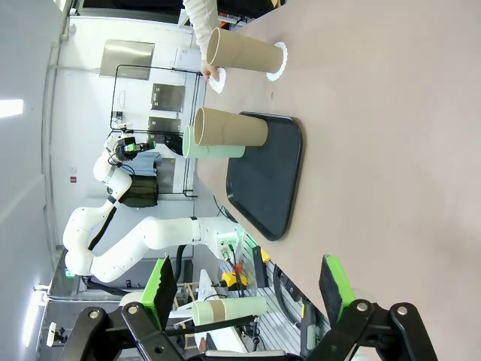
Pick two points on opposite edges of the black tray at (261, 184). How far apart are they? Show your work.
Real size ≈ 26.2 cm
Edge pixels: (253, 224), (273, 115)
Apparent size = √((273 − 253)² + (224 − 115)²) = 111 px
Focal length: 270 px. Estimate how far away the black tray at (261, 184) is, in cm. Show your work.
Depth = focal length × real size ÷ apparent size = 270 × 26.2 ÷ 111 = 63.7 cm
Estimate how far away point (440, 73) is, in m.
0.238
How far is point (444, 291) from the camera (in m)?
0.234
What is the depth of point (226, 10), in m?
2.165
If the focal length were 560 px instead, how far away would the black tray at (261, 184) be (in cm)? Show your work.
Depth = focal length × real size ÷ apparent size = 560 × 26.2 ÷ 111 = 132.2 cm
